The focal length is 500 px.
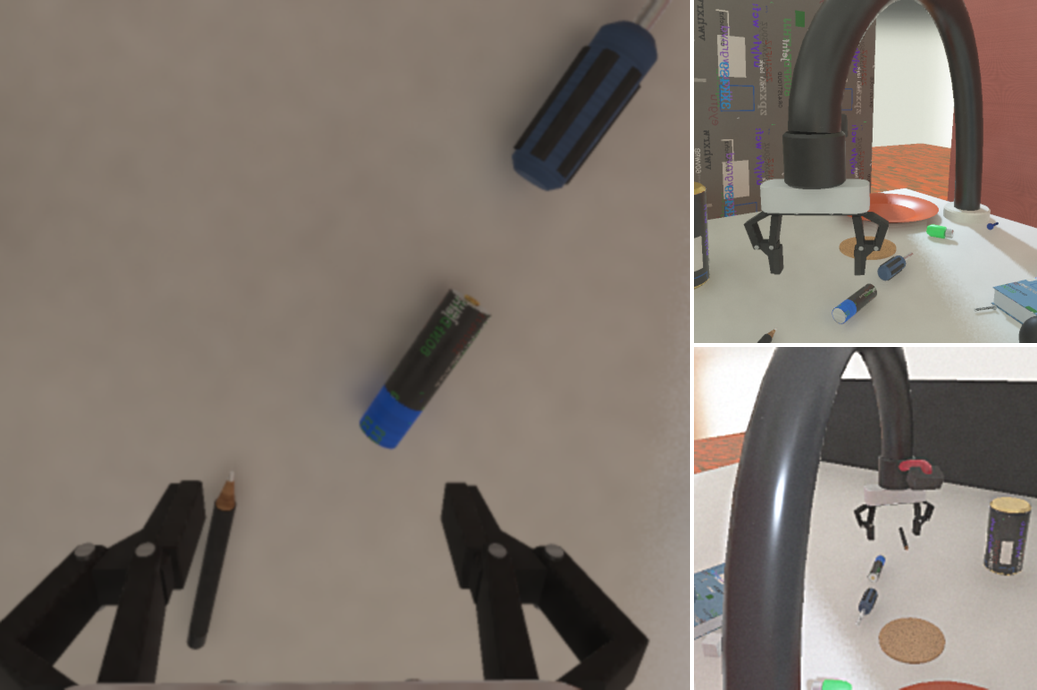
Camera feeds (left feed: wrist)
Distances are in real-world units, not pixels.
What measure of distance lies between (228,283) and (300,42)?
0.083 metres

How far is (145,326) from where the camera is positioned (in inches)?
7.51

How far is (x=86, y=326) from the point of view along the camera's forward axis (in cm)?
18.9

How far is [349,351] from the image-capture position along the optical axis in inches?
7.87

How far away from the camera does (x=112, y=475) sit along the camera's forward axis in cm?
21.7

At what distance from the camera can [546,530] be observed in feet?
0.802

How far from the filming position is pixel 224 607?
0.828ft

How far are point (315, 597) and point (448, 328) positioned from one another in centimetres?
16.0

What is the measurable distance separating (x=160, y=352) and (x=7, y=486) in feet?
0.312

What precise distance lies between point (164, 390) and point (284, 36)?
13.4 centimetres

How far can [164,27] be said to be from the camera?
0.153 meters

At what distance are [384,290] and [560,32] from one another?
3.94 inches

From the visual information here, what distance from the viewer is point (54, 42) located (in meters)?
0.153

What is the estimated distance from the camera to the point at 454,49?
0.524 ft

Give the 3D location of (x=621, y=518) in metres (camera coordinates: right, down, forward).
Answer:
(0.135, 0.084, 0.244)

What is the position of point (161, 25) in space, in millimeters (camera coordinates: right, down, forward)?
(-55, -97, 153)

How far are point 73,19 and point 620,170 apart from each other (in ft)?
0.605

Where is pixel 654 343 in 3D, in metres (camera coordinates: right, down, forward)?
(0.127, 0.000, 0.206)
